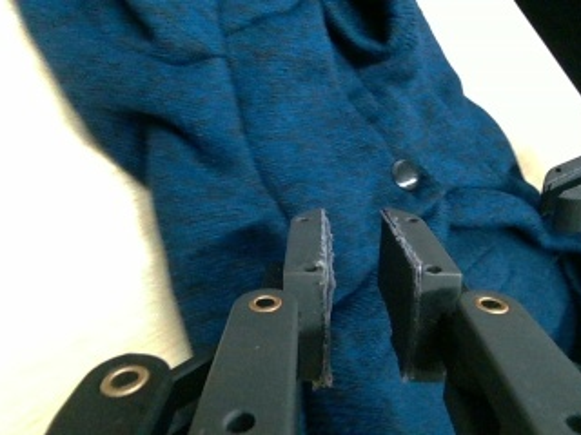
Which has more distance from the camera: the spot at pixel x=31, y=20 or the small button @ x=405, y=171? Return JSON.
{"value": "small button @ x=405, y=171"}

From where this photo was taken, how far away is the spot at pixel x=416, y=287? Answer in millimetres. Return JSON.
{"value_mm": 73}

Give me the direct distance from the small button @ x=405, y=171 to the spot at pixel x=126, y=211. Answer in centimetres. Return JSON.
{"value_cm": 12.3}

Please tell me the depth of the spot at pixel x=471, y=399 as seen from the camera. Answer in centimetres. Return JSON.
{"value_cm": 6.5}

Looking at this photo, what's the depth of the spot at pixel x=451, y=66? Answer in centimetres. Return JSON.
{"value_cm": 23.9}

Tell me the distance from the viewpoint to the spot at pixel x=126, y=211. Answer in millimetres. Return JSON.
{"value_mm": 104}

